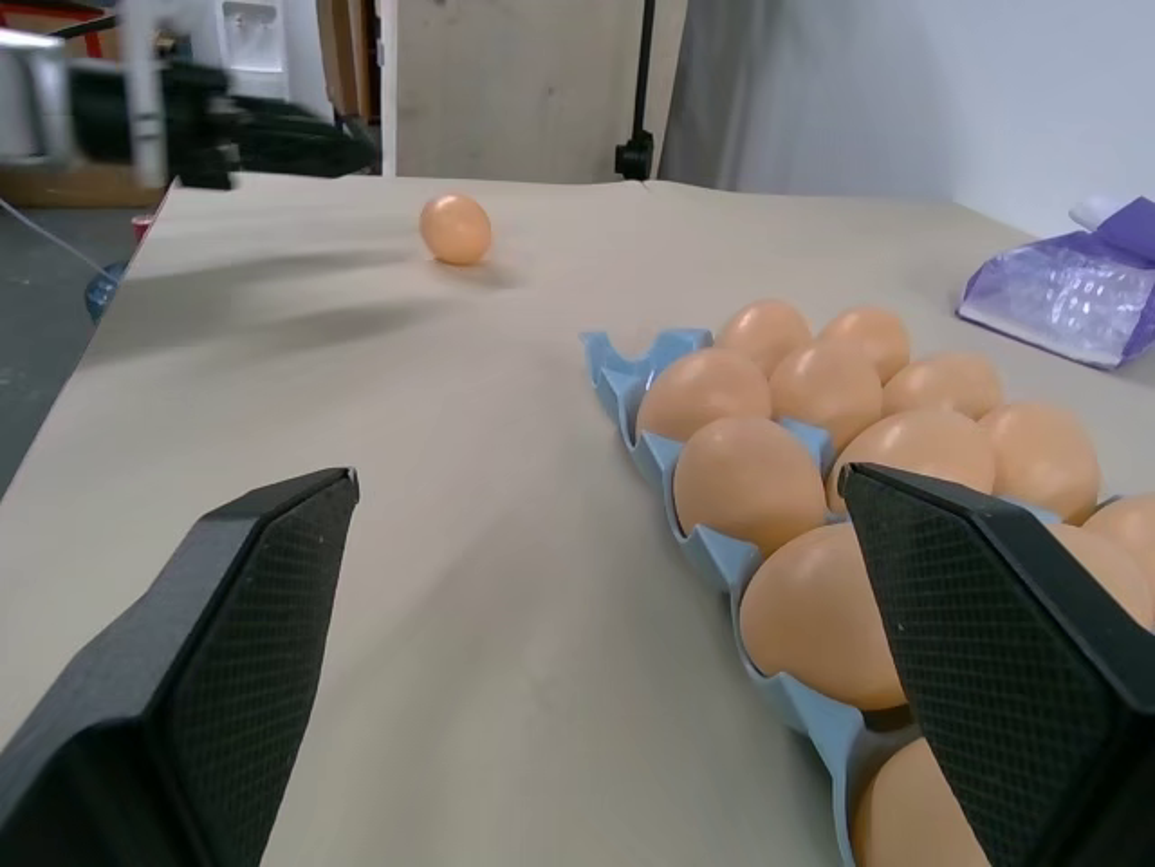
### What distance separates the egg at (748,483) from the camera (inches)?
7.7 inches

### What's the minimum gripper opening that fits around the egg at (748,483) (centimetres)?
4.2 centimetres

